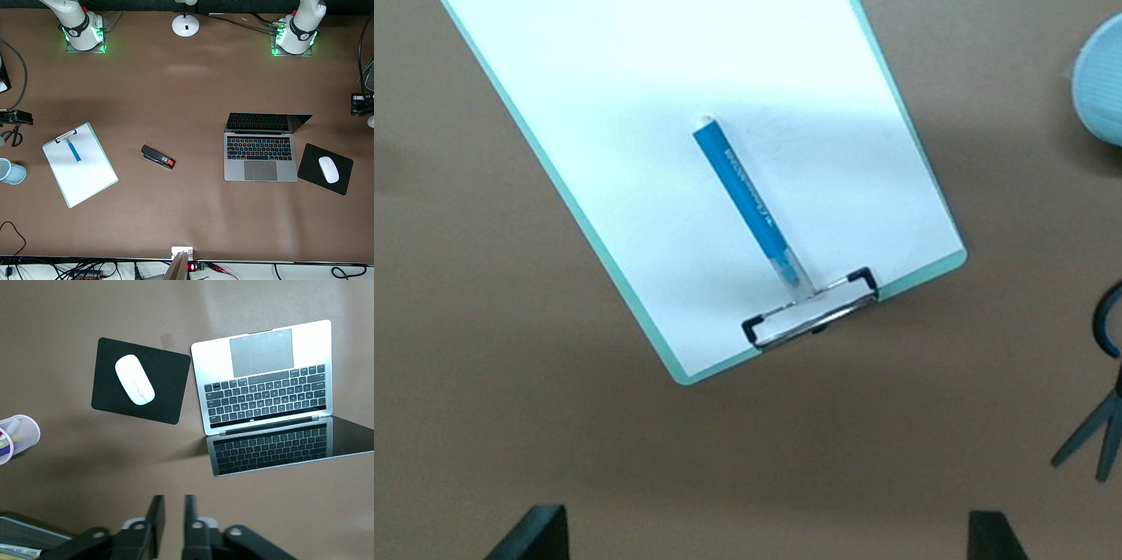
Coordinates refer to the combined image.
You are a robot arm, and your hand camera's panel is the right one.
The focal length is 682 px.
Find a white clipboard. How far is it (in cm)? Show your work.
Location: (604, 32)
Edges: (545, 169), (866, 19)
Size in the image = √((866 − 545)² + (169 − 19)²) = 354 px
Actual size ≈ 22.2 cm
Depth = focal length × actual size / size in the image = 682 × 22.2 / 354 = 42.8 cm
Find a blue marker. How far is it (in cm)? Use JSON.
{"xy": [750, 208], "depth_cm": 42.7}
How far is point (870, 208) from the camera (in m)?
0.439
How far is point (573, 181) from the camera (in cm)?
43.6
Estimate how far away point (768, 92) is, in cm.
41.5
